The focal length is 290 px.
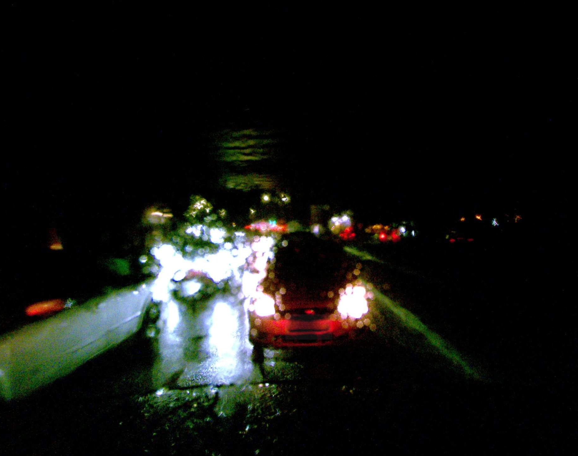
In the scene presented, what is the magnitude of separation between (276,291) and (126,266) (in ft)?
7.50

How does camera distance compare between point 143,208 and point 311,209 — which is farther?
point 311,209

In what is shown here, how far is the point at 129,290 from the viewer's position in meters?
4.09

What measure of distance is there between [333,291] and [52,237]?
6.01m

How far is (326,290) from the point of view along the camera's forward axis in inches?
160

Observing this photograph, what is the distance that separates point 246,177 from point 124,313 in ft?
47.8

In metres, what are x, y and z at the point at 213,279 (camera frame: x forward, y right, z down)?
(8.40, -2.15, 1.48)

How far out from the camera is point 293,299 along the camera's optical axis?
374 centimetres

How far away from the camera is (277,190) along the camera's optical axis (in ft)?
75.6

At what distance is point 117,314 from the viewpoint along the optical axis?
12.1 feet

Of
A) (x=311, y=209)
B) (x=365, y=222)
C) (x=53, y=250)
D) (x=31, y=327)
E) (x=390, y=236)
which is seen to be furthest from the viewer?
(x=365, y=222)

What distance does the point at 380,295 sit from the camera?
661 centimetres

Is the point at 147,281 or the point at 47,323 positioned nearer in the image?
the point at 47,323

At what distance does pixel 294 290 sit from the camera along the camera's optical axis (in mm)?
4025

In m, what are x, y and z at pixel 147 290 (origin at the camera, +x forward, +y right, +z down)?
(4.46, -2.13, 0.95)

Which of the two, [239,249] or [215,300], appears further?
[239,249]

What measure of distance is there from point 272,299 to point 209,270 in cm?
507

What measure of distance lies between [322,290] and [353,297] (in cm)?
47

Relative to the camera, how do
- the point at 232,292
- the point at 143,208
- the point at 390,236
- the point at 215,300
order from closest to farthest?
the point at 215,300 < the point at 232,292 < the point at 143,208 < the point at 390,236

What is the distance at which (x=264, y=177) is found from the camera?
17.6 meters

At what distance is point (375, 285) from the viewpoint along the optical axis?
775 cm

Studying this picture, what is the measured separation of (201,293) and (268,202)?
72870 millimetres

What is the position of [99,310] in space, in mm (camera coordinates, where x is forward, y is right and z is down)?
(3377, -2135, 932)
